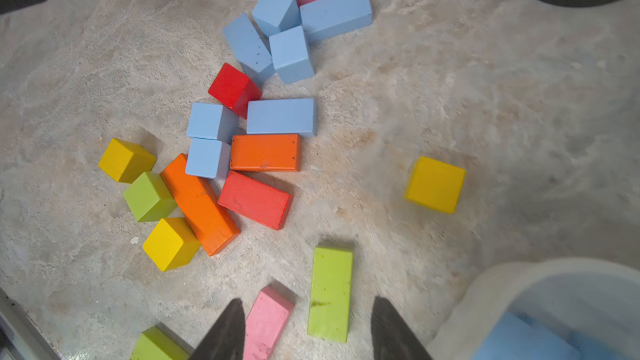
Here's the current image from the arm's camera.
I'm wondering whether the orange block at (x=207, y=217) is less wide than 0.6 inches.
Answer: no
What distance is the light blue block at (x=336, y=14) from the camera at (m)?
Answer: 0.237 meters
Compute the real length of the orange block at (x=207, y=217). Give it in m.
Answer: 0.092 meters
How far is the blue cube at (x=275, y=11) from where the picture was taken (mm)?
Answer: 234 millimeters
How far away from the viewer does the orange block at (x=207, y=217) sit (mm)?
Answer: 235 millimeters
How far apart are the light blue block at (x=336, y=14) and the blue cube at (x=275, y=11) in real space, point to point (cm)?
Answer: 5.4 centimeters
